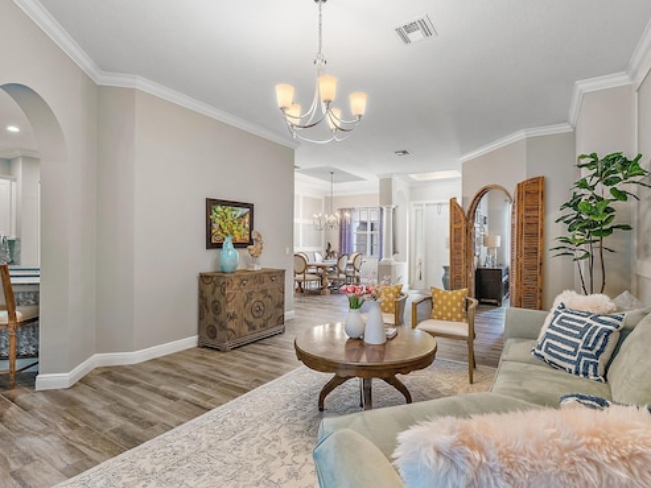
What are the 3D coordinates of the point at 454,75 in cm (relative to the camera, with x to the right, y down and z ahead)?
(123, -159, 336)

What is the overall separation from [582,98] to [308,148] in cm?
380

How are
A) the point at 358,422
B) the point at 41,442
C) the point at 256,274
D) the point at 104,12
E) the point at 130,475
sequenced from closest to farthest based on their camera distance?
the point at 358,422, the point at 130,475, the point at 41,442, the point at 104,12, the point at 256,274

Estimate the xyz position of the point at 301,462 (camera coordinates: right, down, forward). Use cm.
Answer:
(-13, 122, 196)

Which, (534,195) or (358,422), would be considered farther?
(534,195)

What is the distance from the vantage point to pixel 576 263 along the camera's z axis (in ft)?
12.9

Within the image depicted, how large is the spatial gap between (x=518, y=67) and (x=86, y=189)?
13.5 feet

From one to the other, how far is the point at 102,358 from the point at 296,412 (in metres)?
2.19

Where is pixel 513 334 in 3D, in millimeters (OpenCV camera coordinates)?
(1481, 715, 2723)

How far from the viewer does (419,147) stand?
5798 mm

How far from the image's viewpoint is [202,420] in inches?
96.5

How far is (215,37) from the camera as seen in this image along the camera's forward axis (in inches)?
113

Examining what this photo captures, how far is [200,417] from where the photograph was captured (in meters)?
2.49

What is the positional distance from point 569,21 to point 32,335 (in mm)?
5278

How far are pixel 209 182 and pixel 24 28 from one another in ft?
6.66

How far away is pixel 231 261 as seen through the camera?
14.1 feet

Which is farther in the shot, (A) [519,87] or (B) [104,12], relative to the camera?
(A) [519,87]

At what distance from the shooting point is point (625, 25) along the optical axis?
2.55 m

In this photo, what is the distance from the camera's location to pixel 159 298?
385 cm

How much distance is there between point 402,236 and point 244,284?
5.46 m

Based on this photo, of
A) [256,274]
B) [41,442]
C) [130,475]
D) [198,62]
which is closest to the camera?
[130,475]

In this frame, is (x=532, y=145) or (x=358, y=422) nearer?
(x=358, y=422)

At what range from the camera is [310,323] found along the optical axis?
211 inches
